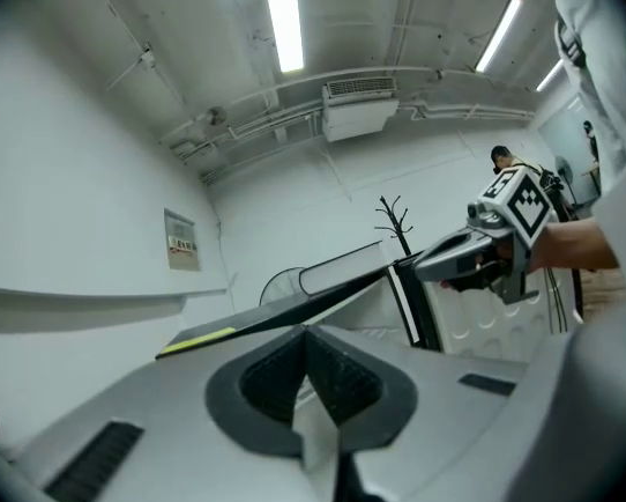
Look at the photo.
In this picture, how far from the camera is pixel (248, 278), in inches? 78.7
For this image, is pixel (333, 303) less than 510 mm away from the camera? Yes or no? yes
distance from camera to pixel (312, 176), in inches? 84.4
